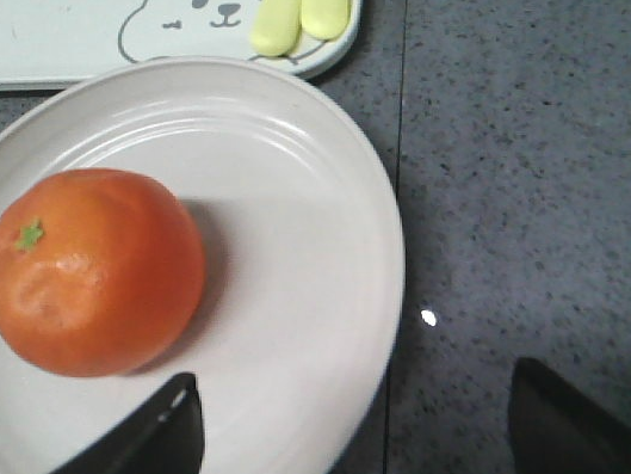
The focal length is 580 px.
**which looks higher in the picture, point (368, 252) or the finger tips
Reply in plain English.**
In the picture, point (368, 252) appears higher than the finger tips.

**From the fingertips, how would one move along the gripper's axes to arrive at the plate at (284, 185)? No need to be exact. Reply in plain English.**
Along the gripper's own axes, the plate at (284, 185) is offset from the fingertips by 3 cm to the left, 1 cm up and 14 cm forward.

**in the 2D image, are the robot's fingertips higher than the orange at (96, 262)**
No.

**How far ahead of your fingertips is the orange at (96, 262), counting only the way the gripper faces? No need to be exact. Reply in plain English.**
In the pointing direction, the distance still to close between the jaws and the orange at (96, 262) is 7 cm.

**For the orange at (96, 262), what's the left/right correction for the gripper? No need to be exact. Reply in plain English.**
The side offset from the fingertips to the orange at (96, 262) works out to 8 cm to the left.

